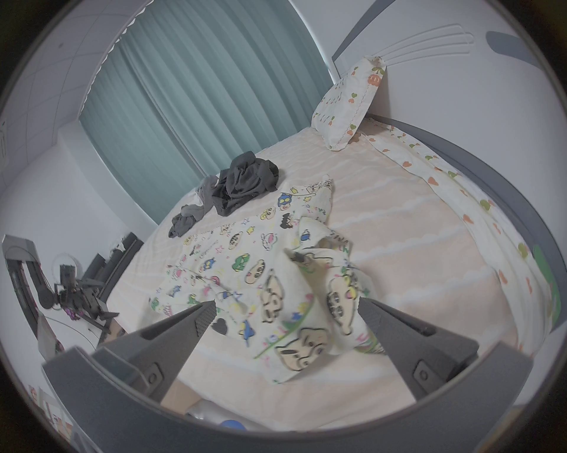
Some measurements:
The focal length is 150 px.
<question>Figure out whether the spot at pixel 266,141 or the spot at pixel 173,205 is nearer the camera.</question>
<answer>The spot at pixel 266,141</answer>
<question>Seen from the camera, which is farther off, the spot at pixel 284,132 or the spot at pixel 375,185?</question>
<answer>The spot at pixel 284,132</answer>
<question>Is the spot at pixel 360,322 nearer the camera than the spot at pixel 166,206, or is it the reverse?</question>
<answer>The spot at pixel 360,322</answer>
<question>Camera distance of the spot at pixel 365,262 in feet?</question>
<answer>0.7 ft</answer>
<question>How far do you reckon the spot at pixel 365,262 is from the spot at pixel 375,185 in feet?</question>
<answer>0.6 ft</answer>
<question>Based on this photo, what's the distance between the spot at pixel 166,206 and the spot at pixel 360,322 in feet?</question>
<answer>8.9 ft</answer>
